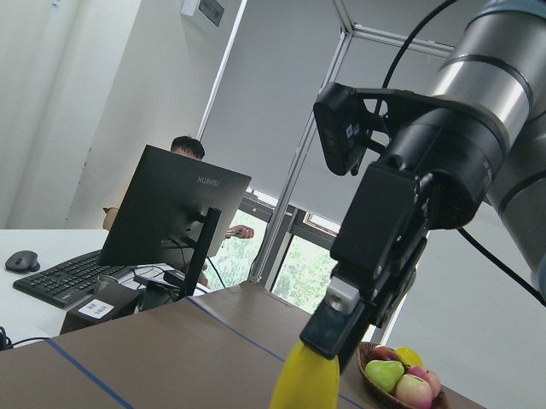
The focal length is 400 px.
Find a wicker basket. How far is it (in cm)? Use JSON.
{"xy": [363, 357], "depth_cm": 103.2}
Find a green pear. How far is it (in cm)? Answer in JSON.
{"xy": [384, 372], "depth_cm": 90.8}
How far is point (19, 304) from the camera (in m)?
0.909
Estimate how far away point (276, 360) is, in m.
0.912
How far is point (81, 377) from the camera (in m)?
0.611
